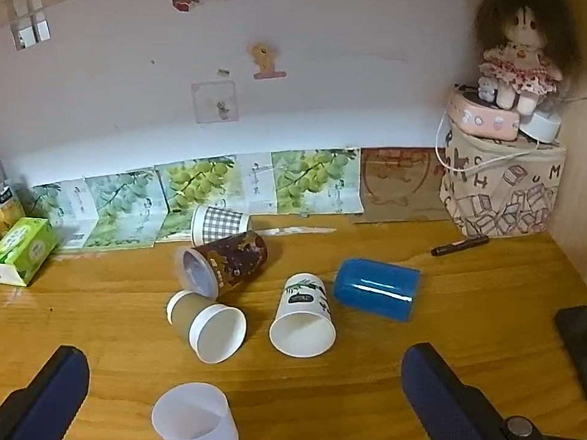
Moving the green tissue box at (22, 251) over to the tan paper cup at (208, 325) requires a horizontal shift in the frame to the right.
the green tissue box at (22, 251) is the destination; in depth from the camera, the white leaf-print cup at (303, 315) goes farther
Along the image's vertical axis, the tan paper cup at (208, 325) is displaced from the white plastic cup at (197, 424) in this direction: up.
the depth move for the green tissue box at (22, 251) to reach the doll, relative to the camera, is closer
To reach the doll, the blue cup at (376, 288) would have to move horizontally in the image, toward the right.
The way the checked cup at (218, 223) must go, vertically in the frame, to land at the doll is up.
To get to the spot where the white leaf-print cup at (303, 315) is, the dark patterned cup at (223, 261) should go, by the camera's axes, 0.090 meters to the right, 0.052 meters down and 0.089 meters back.
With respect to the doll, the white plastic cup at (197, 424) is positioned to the left in the frame.
